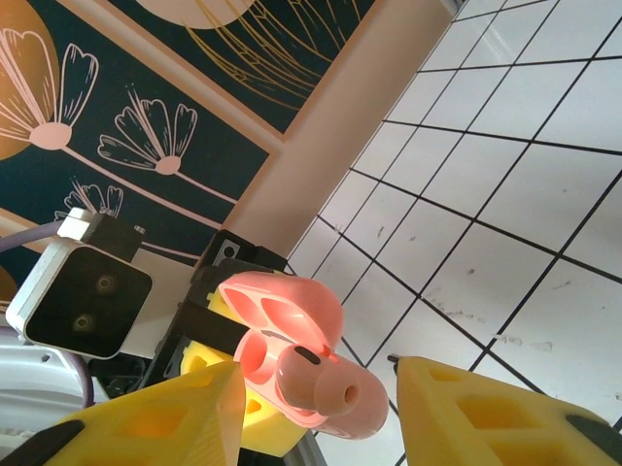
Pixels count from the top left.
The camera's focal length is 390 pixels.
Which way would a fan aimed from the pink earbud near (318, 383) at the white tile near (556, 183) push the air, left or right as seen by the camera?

Right

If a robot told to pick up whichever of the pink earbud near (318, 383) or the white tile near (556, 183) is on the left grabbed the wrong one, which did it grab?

The white tile

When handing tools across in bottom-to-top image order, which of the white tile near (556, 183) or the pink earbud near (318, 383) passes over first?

The pink earbud

